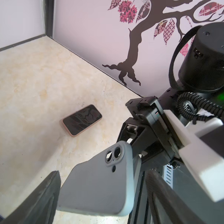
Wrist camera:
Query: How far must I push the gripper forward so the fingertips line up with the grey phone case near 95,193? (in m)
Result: 0.029
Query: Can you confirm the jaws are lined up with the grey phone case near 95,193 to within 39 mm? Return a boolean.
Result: false
